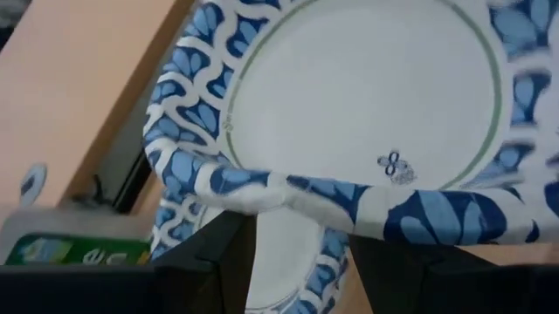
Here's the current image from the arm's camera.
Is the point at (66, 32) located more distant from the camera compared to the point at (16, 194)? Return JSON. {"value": true}
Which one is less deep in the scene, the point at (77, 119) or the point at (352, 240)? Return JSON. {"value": "point at (352, 240)"}
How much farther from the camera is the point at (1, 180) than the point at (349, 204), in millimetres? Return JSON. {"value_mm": 464}
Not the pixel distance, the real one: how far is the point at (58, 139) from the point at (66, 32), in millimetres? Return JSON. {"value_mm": 309}
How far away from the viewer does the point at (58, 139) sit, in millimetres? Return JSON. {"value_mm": 477}
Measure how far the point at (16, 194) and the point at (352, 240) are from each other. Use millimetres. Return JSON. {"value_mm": 623}
